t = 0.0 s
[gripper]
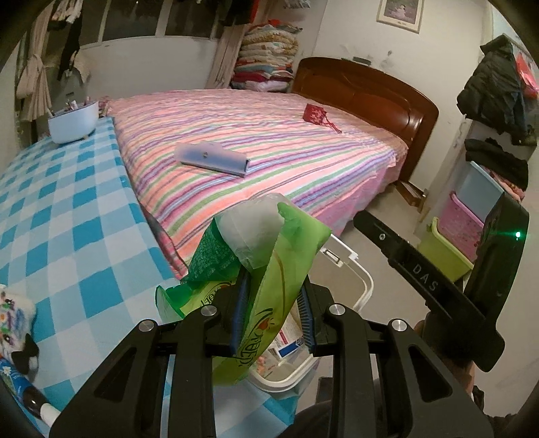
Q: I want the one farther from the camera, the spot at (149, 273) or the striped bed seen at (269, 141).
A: The striped bed seen at (269, 141)
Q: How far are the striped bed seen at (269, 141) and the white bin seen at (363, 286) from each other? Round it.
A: Roughly 48 centimetres
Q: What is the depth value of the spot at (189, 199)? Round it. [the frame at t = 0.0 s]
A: Roughly 33 centimetres
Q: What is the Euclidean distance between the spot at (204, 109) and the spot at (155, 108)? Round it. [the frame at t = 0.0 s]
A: Roughly 24 centimetres
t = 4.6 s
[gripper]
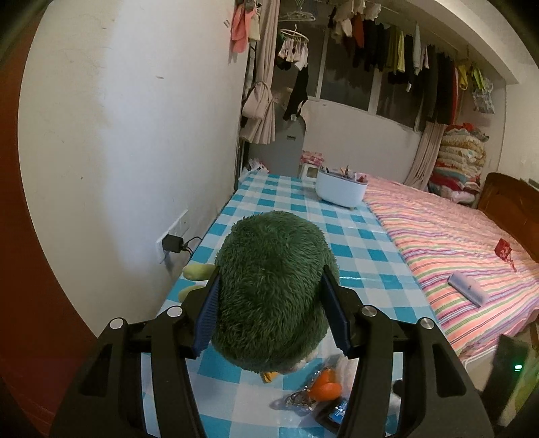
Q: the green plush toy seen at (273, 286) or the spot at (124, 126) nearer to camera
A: The green plush toy seen at (273, 286)
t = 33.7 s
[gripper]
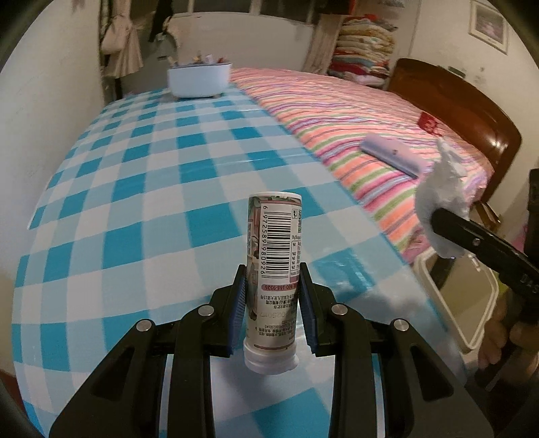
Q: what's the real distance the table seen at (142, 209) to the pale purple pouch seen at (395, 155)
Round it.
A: Roughly 45 centimetres
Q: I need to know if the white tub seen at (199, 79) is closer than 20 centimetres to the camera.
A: No
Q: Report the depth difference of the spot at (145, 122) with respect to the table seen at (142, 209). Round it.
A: Roughly 19 centimetres
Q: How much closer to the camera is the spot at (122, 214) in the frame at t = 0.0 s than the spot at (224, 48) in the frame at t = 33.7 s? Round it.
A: 149 centimetres
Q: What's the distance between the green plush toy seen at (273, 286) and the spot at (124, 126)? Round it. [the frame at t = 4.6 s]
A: Roughly 48 centimetres
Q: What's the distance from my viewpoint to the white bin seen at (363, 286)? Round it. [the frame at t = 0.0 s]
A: Roughly 27 centimetres
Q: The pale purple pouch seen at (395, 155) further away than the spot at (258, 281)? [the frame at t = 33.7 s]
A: Yes
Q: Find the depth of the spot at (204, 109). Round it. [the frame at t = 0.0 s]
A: Roughly 80 centimetres
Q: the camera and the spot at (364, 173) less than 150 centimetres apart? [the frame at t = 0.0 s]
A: Yes
